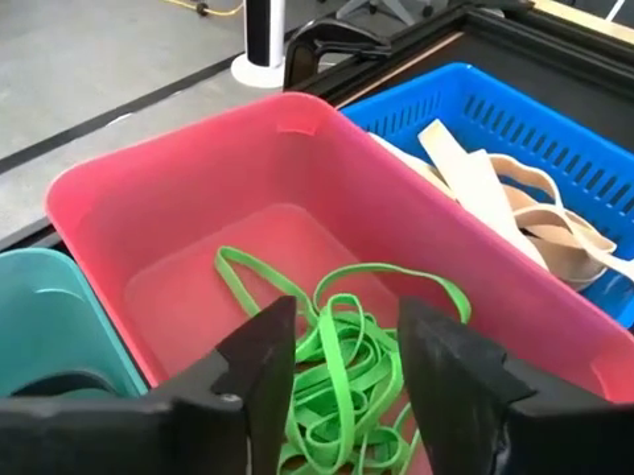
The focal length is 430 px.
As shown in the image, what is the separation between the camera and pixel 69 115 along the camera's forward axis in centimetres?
155.7

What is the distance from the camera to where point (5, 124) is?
1.490 m

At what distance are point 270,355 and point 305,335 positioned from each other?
0.122 meters

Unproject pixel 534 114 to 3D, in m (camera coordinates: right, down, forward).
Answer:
(0.123, -0.070, 0.243)

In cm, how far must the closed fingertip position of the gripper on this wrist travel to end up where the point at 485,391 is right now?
4.9

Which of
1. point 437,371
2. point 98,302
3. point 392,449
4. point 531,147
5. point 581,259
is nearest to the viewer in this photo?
point 437,371

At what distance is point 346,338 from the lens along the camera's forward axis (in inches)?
7.37

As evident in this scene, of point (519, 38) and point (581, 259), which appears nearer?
point (581, 259)

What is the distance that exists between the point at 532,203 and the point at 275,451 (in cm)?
19.3

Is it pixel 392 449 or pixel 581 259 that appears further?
pixel 581 259

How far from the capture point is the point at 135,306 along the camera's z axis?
19.4cm

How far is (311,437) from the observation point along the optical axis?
0.153 metres

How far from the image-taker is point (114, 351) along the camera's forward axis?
0.147m

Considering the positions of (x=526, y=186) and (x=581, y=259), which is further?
(x=526, y=186)

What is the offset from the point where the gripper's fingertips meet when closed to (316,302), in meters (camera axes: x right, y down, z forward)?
(-0.009, 0.011, 0.093)

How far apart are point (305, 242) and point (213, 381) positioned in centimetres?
17.1

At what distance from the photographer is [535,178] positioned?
221mm

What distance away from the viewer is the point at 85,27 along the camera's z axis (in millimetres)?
1995

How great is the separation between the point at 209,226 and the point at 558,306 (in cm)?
16.0

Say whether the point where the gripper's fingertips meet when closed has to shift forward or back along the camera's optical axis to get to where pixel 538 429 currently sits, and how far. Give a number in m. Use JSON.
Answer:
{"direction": "back", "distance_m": 0.057}

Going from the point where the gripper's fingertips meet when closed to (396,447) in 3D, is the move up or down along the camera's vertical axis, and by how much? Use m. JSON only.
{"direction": "down", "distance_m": 0.057}

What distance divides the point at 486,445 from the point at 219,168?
17.0 centimetres

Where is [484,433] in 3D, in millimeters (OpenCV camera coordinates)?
(25, 29, 64)

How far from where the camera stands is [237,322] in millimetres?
196

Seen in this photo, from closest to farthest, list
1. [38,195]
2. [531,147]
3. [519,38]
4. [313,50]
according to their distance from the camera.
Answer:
1. [531,147]
2. [313,50]
3. [519,38]
4. [38,195]

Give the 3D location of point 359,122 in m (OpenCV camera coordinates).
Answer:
(0.022, -0.061, 0.226)

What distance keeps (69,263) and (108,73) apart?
1934mm
